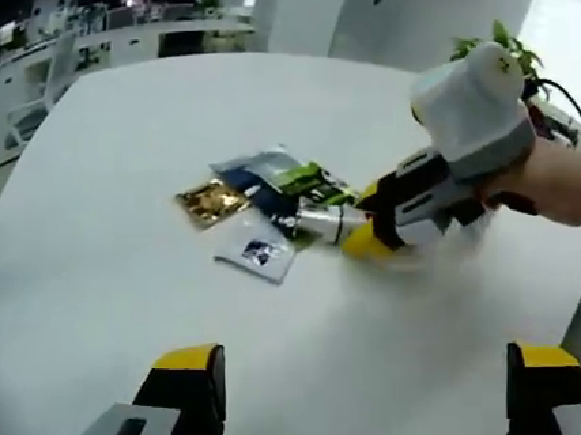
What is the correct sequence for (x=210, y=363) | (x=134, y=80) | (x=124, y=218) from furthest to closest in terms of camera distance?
(x=134, y=80) → (x=124, y=218) → (x=210, y=363)

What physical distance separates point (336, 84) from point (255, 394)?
753 mm

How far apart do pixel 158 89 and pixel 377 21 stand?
294.5 cm

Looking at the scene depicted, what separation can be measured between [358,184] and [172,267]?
23.9 cm

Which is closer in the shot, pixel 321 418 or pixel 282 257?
pixel 321 418

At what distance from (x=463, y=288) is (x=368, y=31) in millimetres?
3322

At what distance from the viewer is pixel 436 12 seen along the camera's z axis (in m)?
1.95

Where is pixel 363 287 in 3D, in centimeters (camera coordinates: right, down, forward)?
(6.1, 5.9, 23.2)

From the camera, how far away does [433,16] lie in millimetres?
1986

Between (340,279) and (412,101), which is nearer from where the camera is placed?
(412,101)

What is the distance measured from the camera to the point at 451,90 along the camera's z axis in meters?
0.13

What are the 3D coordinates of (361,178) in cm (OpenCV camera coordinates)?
(9.0, -5.0, 36.2)

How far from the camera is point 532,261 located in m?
0.27

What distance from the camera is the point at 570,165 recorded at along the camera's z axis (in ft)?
0.39

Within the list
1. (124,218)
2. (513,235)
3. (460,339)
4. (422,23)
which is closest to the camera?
(460,339)

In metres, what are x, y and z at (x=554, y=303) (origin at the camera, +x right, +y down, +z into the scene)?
(0.301, 0.104, 0.219)

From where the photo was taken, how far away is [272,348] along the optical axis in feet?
0.61

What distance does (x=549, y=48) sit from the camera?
3.994 feet

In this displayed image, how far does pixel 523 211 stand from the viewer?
0.17 meters

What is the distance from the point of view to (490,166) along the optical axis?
0.14 m

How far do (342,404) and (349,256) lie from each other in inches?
5.31

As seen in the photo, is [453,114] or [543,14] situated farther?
[543,14]

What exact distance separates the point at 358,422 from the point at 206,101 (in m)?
0.55
